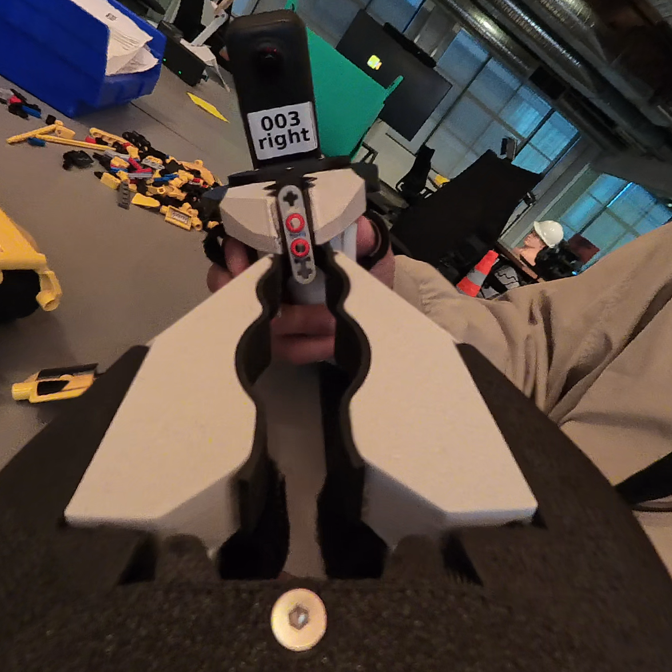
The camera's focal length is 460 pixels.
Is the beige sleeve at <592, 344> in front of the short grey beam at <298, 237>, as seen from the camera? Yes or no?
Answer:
no
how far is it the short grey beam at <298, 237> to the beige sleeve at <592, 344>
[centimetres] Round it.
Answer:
It's about 34 cm.
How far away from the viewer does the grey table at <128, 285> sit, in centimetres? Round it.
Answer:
Around 31 cm.
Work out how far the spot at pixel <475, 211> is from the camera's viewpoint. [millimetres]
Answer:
1292 mm, roughly.
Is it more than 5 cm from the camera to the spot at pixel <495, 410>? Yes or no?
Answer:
yes
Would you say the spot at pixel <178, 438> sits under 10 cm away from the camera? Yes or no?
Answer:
yes
